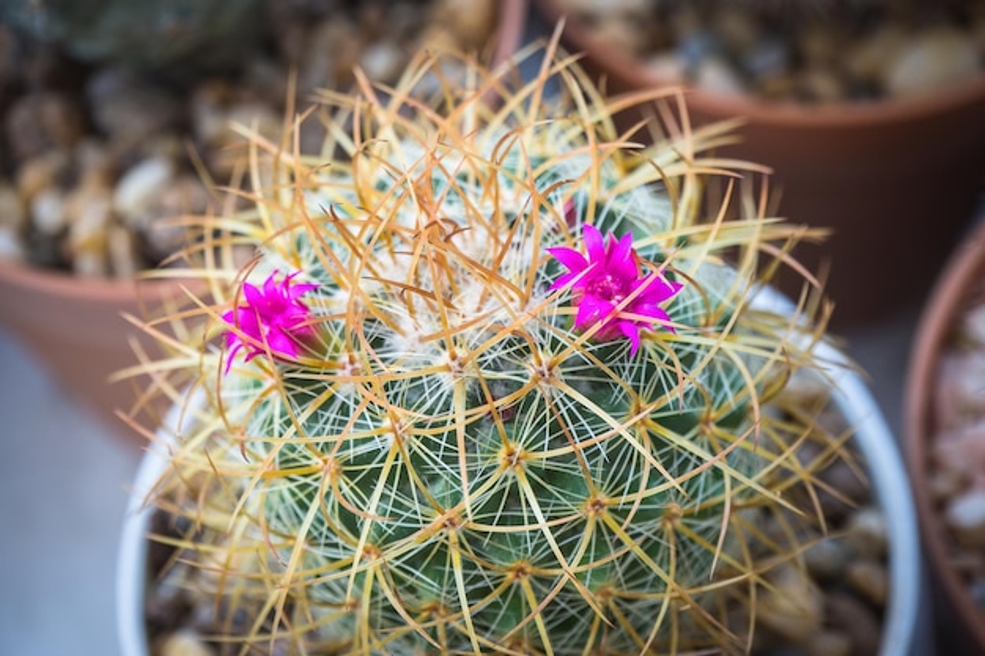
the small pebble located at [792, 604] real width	0.01 metres
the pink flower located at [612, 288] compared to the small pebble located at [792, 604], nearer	the pink flower
